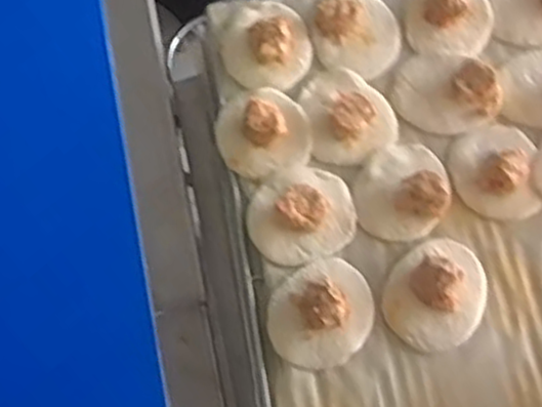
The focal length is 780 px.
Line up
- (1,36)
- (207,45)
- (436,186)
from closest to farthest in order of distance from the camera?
(436,186)
(207,45)
(1,36)

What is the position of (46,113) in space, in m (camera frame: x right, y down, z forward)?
(-0.275, -0.110, 0.949)

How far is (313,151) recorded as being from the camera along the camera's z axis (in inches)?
30.17

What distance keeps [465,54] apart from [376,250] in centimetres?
23.9

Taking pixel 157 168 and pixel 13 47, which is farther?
pixel 13 47

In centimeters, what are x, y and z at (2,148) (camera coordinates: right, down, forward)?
(-31.9, -6.6, 92.1)

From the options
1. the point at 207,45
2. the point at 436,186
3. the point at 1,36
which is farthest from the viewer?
the point at 1,36

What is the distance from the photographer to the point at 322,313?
686 millimetres

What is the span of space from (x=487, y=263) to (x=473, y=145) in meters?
0.118

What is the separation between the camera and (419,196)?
28.48 inches

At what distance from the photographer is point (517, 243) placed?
2.423 feet

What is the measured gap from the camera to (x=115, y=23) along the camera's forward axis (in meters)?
0.825

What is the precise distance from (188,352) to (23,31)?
18.06 inches

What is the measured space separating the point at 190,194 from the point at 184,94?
0.113 metres

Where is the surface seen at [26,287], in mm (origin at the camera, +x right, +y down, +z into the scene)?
(-284, 98, 900)

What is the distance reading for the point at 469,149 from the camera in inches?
30.13

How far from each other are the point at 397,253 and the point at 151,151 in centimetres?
26.8

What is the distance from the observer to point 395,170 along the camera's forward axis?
75.1 cm

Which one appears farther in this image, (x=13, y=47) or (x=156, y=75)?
(x=13, y=47)

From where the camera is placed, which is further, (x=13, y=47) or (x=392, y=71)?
(x=13, y=47)

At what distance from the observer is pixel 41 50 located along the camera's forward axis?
940 millimetres

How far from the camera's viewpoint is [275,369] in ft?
2.248

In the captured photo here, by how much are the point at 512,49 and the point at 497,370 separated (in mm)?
340
